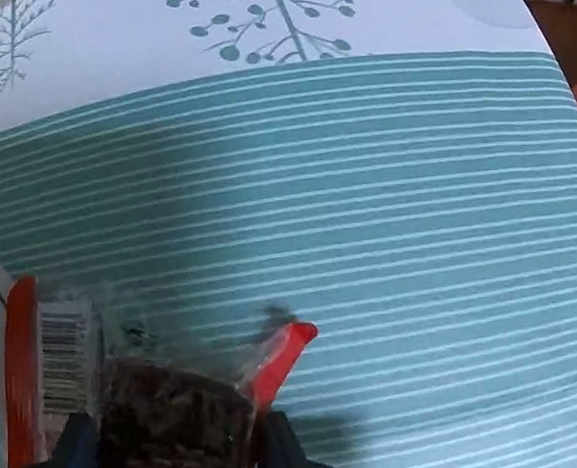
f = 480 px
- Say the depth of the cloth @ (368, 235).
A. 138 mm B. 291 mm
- A
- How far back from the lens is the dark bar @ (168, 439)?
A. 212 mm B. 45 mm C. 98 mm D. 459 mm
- C
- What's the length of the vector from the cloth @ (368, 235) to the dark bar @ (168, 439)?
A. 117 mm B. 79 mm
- B
